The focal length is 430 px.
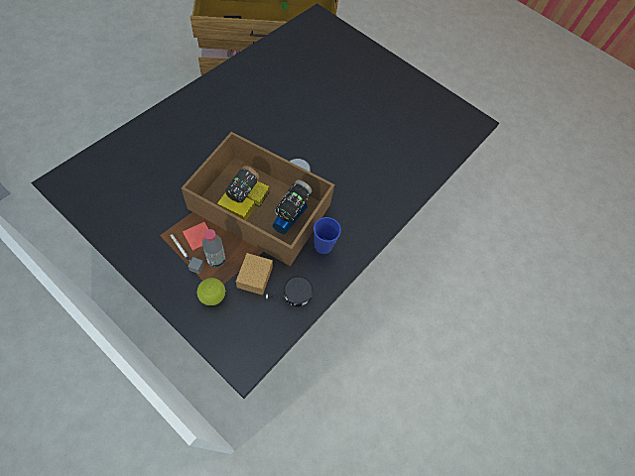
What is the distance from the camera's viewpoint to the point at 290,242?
1353 mm

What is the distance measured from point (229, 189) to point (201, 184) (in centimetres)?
11.9

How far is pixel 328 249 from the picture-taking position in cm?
131.6

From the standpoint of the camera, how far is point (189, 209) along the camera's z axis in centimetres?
137.2

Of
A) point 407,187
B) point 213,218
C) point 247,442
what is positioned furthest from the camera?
point 247,442

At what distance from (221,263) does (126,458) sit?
114.1 cm

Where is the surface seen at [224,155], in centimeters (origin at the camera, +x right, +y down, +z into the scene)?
(-30.3, -27.1, 140.7)

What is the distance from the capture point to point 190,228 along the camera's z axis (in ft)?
4.393

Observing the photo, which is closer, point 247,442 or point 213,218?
point 213,218

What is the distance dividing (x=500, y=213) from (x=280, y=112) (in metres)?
1.615

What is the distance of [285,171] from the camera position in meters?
1.393

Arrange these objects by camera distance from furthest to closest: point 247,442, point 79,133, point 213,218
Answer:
1. point 79,133
2. point 247,442
3. point 213,218

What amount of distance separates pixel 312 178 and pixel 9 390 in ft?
5.508

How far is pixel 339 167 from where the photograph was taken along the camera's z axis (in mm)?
1511

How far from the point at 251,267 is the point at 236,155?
43.6 cm

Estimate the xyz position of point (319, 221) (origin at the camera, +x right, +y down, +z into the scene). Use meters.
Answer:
(0.007, -0.049, 1.284)

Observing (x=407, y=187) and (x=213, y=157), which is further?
(x=407, y=187)

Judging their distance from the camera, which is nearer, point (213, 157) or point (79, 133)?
point (213, 157)

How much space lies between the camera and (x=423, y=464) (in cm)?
191.6

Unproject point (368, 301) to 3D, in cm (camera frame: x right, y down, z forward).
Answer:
(26.7, 33.4, 224.6)

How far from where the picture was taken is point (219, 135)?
1.525 meters

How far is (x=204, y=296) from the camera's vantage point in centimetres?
118.2

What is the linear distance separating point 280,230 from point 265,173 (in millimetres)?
244
